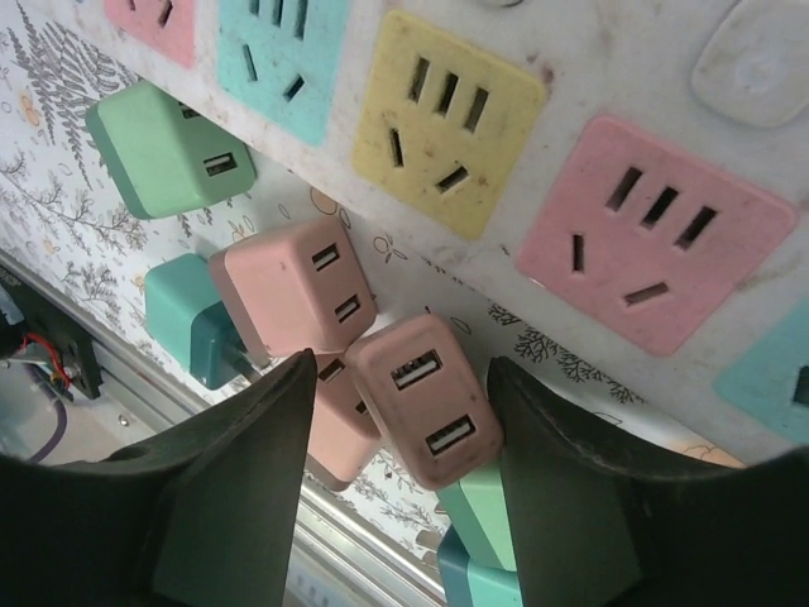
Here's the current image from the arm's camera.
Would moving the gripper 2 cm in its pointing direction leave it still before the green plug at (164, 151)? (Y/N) Y
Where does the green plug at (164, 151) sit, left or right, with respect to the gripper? I'd say left.
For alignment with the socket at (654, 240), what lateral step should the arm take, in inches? Just about 1.7 in right.
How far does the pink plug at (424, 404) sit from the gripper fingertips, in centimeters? approx 2.5 cm
